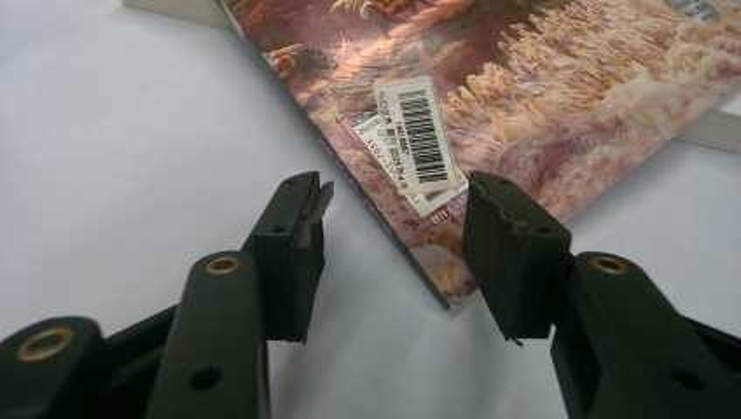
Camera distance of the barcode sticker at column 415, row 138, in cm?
around 11.1 cm
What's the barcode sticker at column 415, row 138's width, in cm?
around 1.7 cm
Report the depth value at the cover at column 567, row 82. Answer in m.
around 0.122 m
